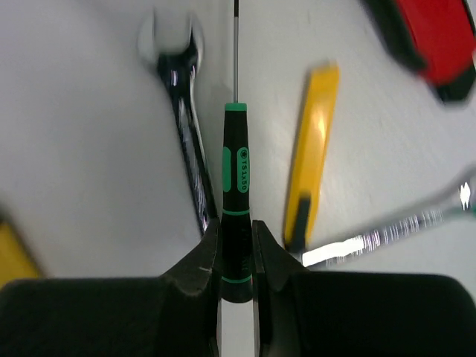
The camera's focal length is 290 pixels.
**Question:** If this photo were mirrored by mistake, on which side of the sharp yellow knife at 313,137 would the red-and-black utility knife at 427,35 appear, right or left?
a) left
b) right
**Answer:** a

**Question:** If a scanner moves across this frame right to left, which of the red-and-black utility knife at 427,35 or the sharp yellow knife at 313,137 gets scanned earlier?
a) the sharp yellow knife
b) the red-and-black utility knife
**Answer:** b

